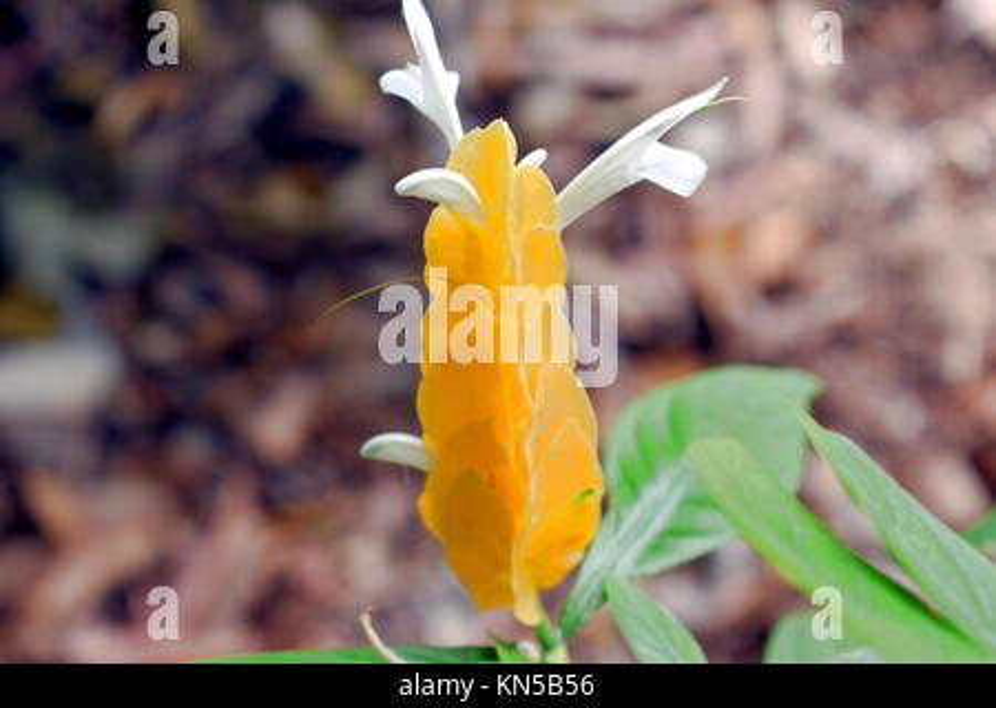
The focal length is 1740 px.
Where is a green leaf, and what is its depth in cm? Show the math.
Position in the image: (370, 656)
Endpoints: (206, 662), (496, 653)
Apparent size = √((496 - 206)² + (662 - 653)²) = 290 px
Real size ≈ 6.2 cm
Distance = focal length × real size / apparent size = 1740 × 6.2 / 290 = 37.2 cm
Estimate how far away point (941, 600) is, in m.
0.306
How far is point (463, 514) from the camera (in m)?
0.350
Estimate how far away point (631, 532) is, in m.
0.408
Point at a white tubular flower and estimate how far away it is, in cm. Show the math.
Position in the image: (640, 162)
Endpoints: (561, 211), (724, 85)
Apparent size = √((724 - 561)² + (211 - 85)²) = 206 px
Real size ≈ 4.1 cm
Distance = focal length × real size / apparent size = 1740 × 4.1 / 206 = 34.6 cm
